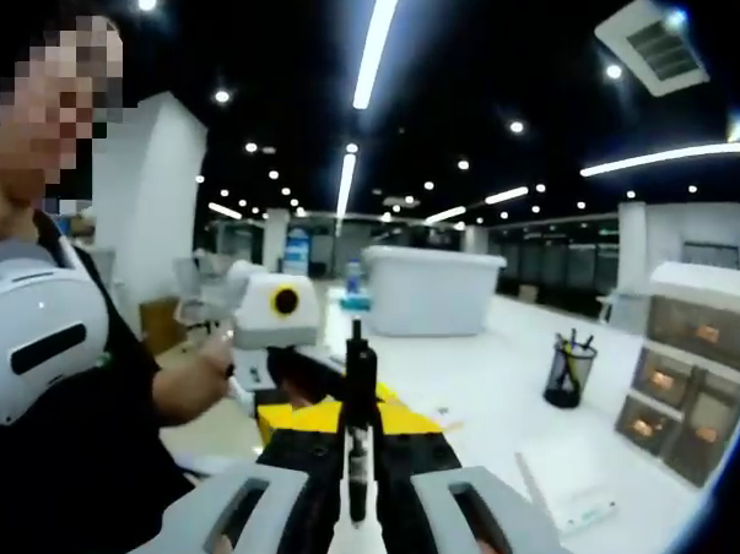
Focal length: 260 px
(1) What's the camera depth reading for the pen cup located at (570, 373)?
[A] 58.1 centimeters
[B] 220.7 centimeters
[C] 113.2 centimeters
[D] 29.8 centimeters
Solution: D
(2) Depth reading at the surface at (468, 397)?
[A] 37.4 centimeters
[B] 8.9 centimeters
[C] 4.3 centimeters
[D] 18.2 centimeters
Solution: A
(3) Out of the surface at (351, 352) and the surface at (357, 232), which is closer in?
[A] the surface at (351, 352)
[B] the surface at (357, 232)
Solution: A
(4) So how far is the pen cup located at (570, 373) from the surface at (400, 266)?
[A] 84.0 centimeters
[B] 151.4 centimeters
[C] 25.9 centimeters
[D] 46.7 centimeters
Solution: D
(5) Distance from the surface at (357, 232) to the surface at (474, 299)?
[A] 305.1 centimeters
[B] 533.4 centimeters
Solution: B
(6) closer one? the surface at (477, 330) / the surface at (540, 402)
[A] the surface at (477, 330)
[B] the surface at (540, 402)
Solution: B
(7) Compute the norm of the vector from the surface at (540, 402) to the surface at (468, 397).
[A] 13.3 centimeters
[B] 21.2 centimeters
[C] 8.3 centimeters
Solution: A
(8) I'm wondering how far the surface at (351, 352) is from the surface at (477, 330).
[A] 235.2 centimeters
[B] 130.1 centimeters
[C] 425.0 centimeters
[D] 72.0 centimeters
Solution: D
